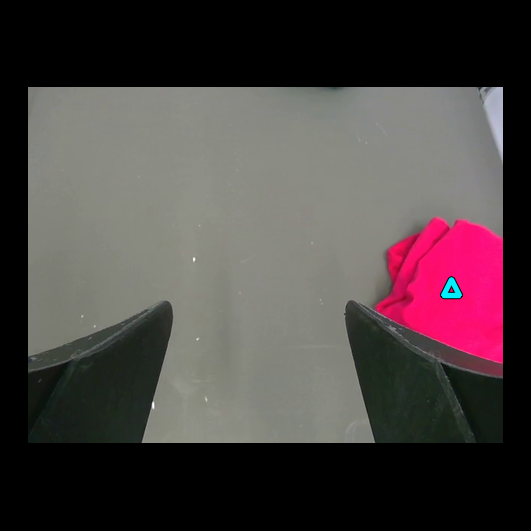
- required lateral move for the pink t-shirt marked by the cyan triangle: Right
